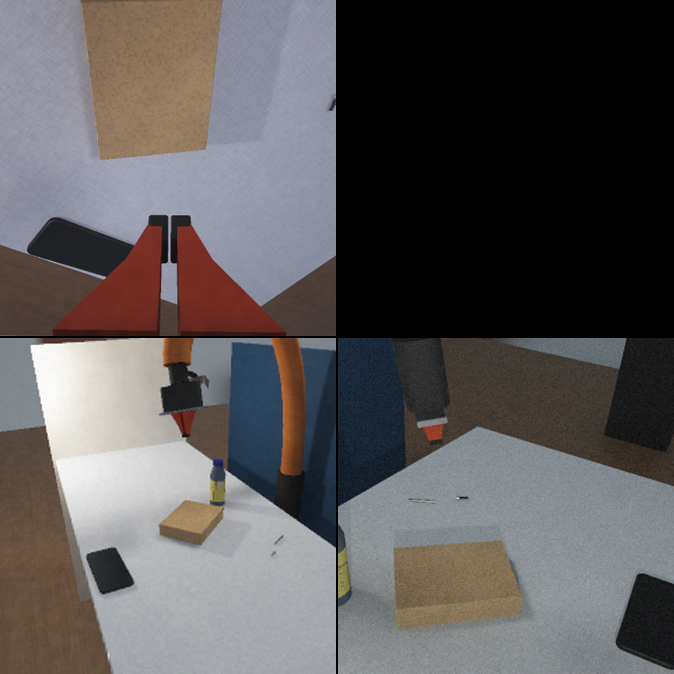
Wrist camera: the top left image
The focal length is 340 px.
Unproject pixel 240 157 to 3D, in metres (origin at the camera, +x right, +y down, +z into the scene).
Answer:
(0.095, -0.014, 0.446)

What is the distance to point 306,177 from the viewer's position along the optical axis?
19.51 inches

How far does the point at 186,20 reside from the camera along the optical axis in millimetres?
294

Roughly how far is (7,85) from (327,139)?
39.1 cm

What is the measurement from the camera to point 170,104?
0.340 m

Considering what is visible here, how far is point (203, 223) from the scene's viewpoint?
20.09 inches

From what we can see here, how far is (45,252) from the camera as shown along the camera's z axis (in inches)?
18.41

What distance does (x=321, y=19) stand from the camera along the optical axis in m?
0.354

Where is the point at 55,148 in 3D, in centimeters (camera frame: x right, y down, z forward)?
(-12.6, -2.1, 38.3)

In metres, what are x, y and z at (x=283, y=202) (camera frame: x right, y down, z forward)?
(0.175, 0.052, 0.518)

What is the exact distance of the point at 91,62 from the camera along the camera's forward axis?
0.983 feet

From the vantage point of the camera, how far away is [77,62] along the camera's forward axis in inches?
12.98

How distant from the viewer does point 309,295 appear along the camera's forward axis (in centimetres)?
234.4
